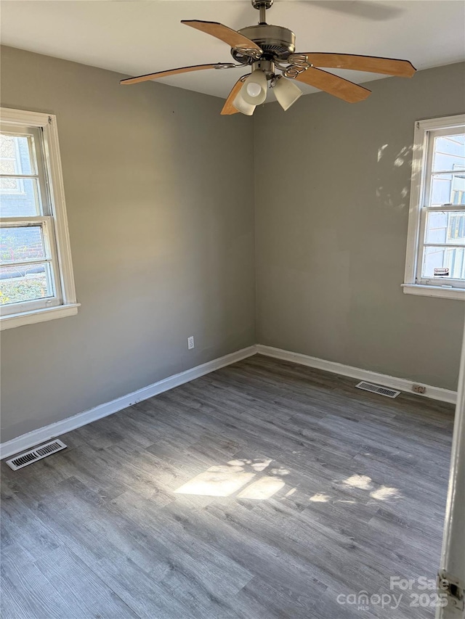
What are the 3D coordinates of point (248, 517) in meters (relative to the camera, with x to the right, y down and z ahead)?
(0.09, 1.11, 2.23)

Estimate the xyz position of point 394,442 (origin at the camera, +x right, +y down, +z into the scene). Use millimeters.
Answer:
(1114, 916, 2889)

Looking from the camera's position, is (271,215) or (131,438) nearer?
(131,438)

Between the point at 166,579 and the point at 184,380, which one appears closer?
the point at 166,579

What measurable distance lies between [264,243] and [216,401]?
5.79 ft

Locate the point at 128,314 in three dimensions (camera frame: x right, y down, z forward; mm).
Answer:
(-849, 41, 3414)

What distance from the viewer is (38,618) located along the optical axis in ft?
5.59

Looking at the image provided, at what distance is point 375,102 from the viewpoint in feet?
11.2

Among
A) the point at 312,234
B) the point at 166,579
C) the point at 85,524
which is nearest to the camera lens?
the point at 166,579

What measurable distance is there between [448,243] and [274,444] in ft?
6.77

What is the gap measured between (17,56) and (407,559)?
350 cm

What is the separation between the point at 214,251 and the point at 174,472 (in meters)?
2.14

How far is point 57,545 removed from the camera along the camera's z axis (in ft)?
6.81

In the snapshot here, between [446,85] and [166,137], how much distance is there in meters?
2.16

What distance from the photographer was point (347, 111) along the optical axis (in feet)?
11.7

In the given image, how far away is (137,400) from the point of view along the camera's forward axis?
11.6ft

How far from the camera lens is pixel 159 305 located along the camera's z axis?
364 cm

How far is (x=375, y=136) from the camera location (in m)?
3.46

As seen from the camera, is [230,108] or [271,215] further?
[271,215]

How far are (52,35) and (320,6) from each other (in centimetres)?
148

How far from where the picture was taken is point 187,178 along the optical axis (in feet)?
12.1

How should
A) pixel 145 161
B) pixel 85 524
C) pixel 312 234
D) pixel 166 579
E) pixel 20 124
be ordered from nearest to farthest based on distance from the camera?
pixel 166 579
pixel 85 524
pixel 20 124
pixel 145 161
pixel 312 234

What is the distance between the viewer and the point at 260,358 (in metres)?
4.55
